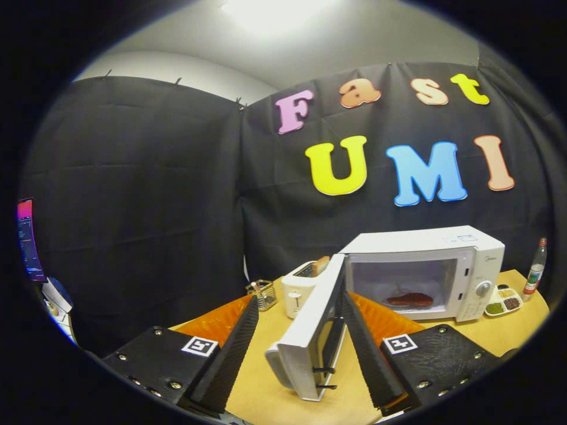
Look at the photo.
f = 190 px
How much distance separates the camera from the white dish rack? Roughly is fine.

I can't find the white dish rack in this picture.

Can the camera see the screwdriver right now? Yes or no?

no

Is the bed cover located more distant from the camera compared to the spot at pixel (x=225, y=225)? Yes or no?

I don't see the bed cover anywhere in the frame.

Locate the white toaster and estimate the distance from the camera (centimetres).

(x=299, y=290), 46 centimeters

